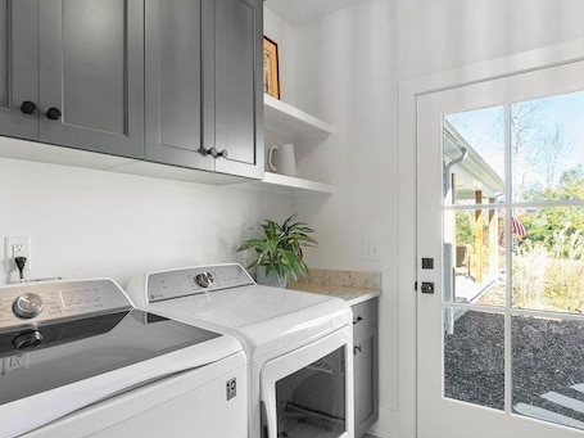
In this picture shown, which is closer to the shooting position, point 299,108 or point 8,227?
point 8,227

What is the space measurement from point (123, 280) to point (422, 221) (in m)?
1.58

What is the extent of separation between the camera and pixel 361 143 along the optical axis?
7.66 feet

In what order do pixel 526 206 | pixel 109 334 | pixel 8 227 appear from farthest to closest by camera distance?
pixel 526 206 > pixel 8 227 > pixel 109 334

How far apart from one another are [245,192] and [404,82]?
1122 mm

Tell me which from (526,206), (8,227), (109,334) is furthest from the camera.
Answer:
(526,206)

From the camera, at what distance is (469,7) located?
2.05 meters

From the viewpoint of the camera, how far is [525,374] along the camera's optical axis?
6.00 feet

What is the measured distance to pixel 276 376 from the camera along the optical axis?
1.08 m

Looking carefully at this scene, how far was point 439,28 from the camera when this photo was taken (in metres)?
2.12

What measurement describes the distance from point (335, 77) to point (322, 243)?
109cm

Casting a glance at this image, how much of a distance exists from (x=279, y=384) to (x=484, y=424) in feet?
4.59

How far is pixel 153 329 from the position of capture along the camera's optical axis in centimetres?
106

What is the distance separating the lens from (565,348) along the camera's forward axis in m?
1.76

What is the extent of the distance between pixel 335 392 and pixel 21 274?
1245 millimetres

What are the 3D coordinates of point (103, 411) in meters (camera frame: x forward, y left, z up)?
(0.66, 0.35, -0.36)

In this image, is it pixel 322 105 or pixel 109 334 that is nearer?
pixel 109 334

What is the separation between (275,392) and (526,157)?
65.5 inches

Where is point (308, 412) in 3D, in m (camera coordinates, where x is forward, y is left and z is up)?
(1.32, -0.06, -0.71)

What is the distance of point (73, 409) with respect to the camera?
63 centimetres

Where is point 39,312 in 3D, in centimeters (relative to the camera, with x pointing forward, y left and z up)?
(106, 76, -28)

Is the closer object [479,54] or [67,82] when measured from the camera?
[67,82]

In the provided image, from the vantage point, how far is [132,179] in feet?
5.29
